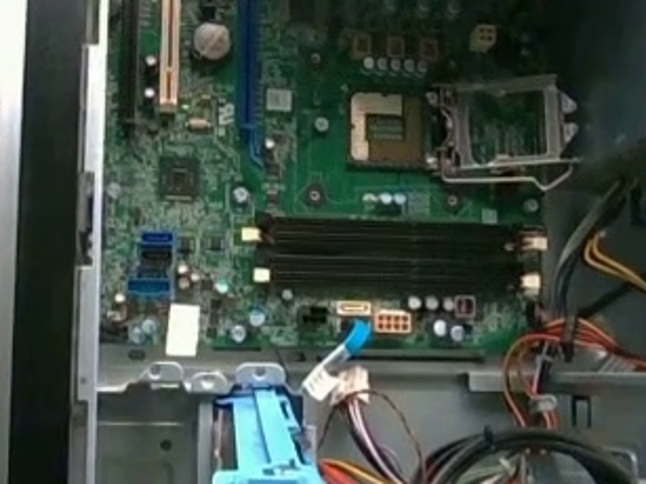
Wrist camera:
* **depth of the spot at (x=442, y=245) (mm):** 452
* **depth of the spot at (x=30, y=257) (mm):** 263
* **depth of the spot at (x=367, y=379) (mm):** 439
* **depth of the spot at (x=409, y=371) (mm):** 452
